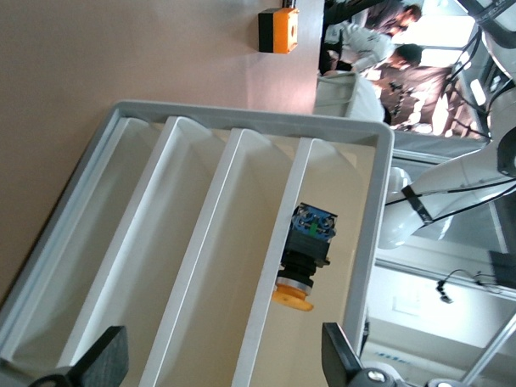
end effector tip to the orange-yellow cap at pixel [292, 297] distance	9 centimetres
